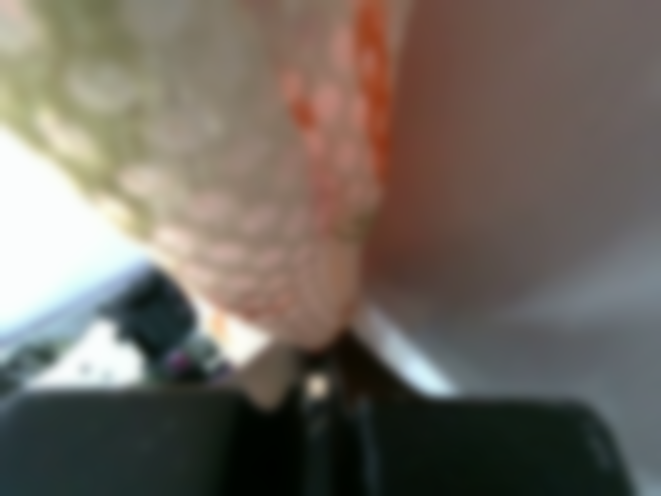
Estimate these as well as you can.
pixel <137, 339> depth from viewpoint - 42.2 cm
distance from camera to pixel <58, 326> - 77.0 cm
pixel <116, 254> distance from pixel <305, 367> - 80.1 cm
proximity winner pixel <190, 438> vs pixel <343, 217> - Pixel <190, 438>
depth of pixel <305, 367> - 8.6 cm
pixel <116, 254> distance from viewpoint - 77.5 cm
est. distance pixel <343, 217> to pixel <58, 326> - 88.5 cm
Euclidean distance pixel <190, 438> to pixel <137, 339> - 44.2 cm
